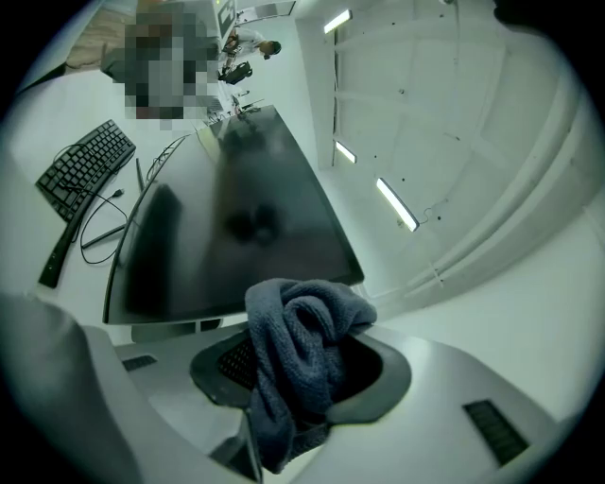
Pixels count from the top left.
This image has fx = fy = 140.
What's the z-distance of the spot at <354, 244> from the camera? Tell me briefly.
=> Looks like 11.4 feet.
What is the true 3D distance from the cloth @ <294, 332> to the spot at <367, 257>? Answer in a sentence.
=> My estimate is 11.6 feet.
Any idea how far the spot at <354, 244> is from the spot at <250, 337>? Tell me briefly.
=> Somewhere around 12.0 feet.
Estimate the distance between the camera and the spot at <375, 243>. Tell me briefly.
=> 11.2 feet, roughly.
Could you tell me how far apart the spot at <395, 302> and the spot at <315, 347> really are? Tell me briefly.
=> Straight line: 10.7 feet.
Say the depth of the cloth @ <294, 332>. Answer in a sentence.
=> The depth is 0.2 feet.
